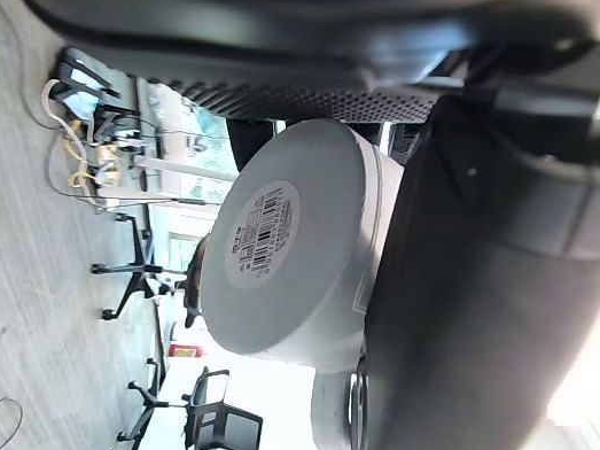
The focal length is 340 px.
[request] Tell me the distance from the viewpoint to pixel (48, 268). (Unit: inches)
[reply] About 57.2 in
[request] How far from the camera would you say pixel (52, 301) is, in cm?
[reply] About 151.4 cm
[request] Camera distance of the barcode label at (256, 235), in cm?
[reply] About 9.6 cm
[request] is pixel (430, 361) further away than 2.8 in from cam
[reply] No
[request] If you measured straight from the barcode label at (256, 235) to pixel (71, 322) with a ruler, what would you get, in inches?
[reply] About 75.9 in
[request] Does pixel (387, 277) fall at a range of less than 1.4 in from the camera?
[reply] No
